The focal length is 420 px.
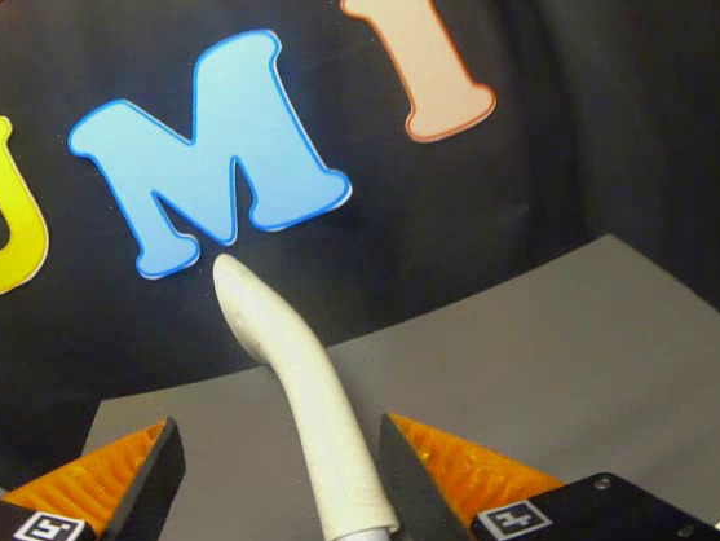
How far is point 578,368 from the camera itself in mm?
267

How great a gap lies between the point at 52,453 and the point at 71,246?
0.518 meters

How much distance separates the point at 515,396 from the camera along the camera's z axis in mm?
265

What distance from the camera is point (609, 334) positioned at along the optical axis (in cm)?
28.1

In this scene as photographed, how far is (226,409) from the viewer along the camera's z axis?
0.313 metres

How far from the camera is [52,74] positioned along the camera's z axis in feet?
1.401

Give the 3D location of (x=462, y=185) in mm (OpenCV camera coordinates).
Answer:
(170, -152, 663)

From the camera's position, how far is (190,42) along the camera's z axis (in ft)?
1.543

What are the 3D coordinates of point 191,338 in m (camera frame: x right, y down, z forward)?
(-0.270, 0.132, 0.648)

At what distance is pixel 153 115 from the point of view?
1.628 feet

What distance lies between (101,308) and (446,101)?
2.182 feet

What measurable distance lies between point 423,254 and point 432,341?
1.214ft

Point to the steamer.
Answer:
(312,396)

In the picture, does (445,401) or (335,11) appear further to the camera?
(335,11)

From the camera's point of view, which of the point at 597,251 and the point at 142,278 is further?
the point at 142,278

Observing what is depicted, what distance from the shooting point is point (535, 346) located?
298mm

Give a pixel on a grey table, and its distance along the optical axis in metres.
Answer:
(597, 331), 0.287 metres

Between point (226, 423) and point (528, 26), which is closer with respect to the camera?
point (226, 423)

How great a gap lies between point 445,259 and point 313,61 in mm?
413
